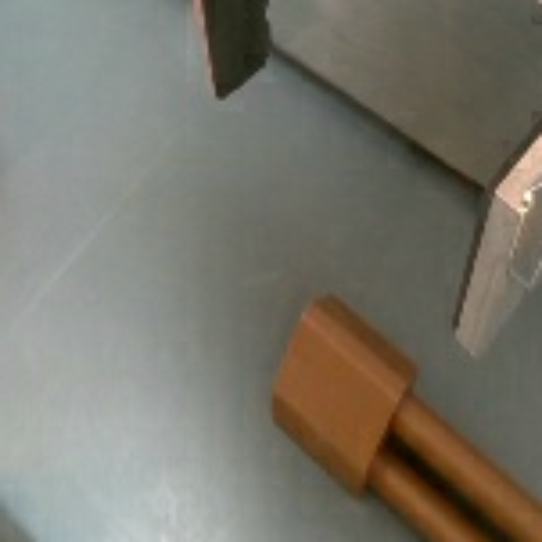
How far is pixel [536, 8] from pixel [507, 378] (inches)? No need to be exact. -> About 5in
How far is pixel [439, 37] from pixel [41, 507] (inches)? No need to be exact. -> About 9in
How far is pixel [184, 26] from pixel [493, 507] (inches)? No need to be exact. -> About 10in
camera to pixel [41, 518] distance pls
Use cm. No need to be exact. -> About 20cm
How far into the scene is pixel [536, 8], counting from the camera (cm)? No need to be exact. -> About 24cm
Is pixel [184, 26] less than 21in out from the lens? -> Yes
